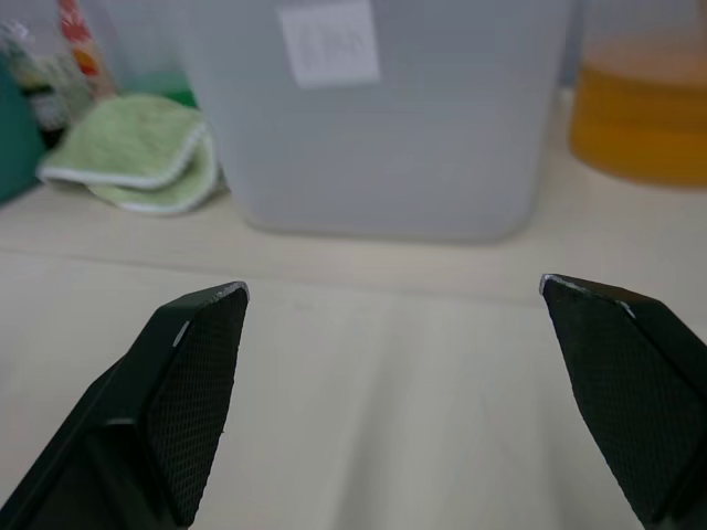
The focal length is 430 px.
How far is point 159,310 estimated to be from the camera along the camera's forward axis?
75 mm

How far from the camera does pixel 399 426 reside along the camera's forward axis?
19.1 cm

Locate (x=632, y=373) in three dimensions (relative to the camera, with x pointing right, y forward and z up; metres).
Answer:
(0.045, 0.070, -0.018)

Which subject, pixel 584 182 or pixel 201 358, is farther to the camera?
pixel 584 182

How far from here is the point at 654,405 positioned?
6.5 centimetres

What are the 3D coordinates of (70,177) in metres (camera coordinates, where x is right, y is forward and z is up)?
(-0.268, 0.409, 0.080)

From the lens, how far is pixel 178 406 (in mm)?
64

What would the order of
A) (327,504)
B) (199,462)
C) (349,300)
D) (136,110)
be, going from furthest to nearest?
(136,110) → (349,300) → (327,504) → (199,462)

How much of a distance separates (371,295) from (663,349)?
0.670 feet

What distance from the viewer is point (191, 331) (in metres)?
0.069

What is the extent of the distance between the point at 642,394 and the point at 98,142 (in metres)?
0.470

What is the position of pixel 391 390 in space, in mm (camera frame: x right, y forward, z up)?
(18, 207, -61)

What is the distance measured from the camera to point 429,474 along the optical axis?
0.172 metres

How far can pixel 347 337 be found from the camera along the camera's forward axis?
239 millimetres

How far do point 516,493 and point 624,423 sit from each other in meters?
0.106

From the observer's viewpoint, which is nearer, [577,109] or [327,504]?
[327,504]

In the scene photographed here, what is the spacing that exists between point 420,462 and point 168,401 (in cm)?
14.2

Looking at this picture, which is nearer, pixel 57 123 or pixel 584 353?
pixel 584 353

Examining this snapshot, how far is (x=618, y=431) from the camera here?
74 millimetres

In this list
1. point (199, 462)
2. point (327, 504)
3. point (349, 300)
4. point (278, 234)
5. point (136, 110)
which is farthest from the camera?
point (136, 110)

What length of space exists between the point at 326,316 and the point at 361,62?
0.470 feet

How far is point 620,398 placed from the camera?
0.073 m

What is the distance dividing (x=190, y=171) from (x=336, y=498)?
32.0 cm
